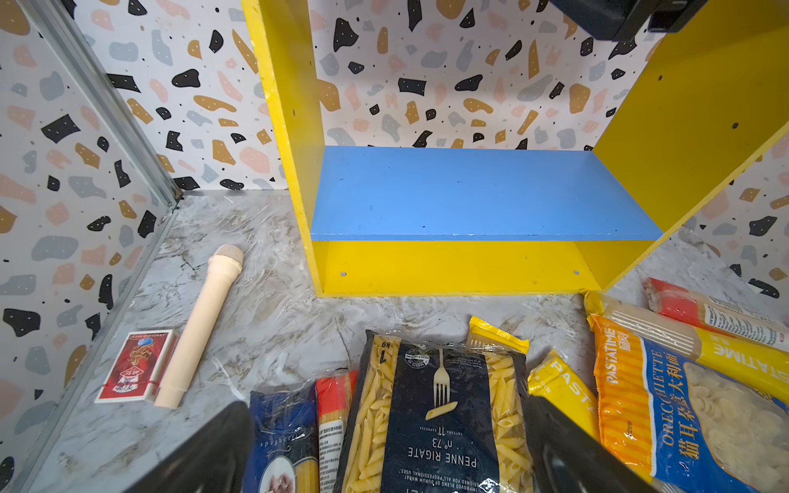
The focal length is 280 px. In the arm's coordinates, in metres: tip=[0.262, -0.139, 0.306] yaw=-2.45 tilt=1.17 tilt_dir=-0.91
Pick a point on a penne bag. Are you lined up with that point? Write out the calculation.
Penne bag: at (434, 435)
Spot straight below the gripper: (371, 481)
Error right in the picture: about 0.063 m
Error up in the picture: about 0.034 m
Picture right, in the arm's axes = (cos(yaw), sin(yaw)) = (cos(-2.45), sin(-2.45)) = (-0.770, -0.638)
Picture up, in the arm's axes = (-sin(yaw), cos(yaw)) = (0.638, -0.770)
Move = error right * picture right + error up * picture up = 0.063 * (-0.770, -0.638) + 0.034 * (0.638, -0.770) = (-0.027, -0.066) m
Goal = tip + move = (0.262, -0.139) + (-0.027, -0.066) = (0.235, -0.205) m
Distance to move = sqrt((-0.027)^2 + (-0.066)^2) = 0.071 m
Lined up (within 0.02 m)? 0.071 >= 0.02, so no
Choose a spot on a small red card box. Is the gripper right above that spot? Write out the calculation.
Small red card box: at (144, 356)
Spot straight below the gripper: (371, 481)
Error right in the picture: about -0.310 m
Error up in the picture: about 0.131 m
Picture right, in the arm's axes = (cos(yaw), sin(yaw)) = (cos(-2.45), sin(-2.45)) = (-0.770, -0.638)
Picture up, in the arm's axes = (-sin(yaw), cos(yaw)) = (0.638, -0.770)
Move = error right * picture right + error up * picture up = -0.310 * (-0.770, -0.638) + 0.131 * (0.638, -0.770) = (0.322, 0.097) m
Goal = tip + move = (0.262, -0.139) + (0.322, 0.097) = (0.584, -0.042) m
Distance to move = sqrt(0.322^2 + 0.097^2) = 0.336 m
Lined up (within 0.02 m)? 0.336 >= 0.02, so no
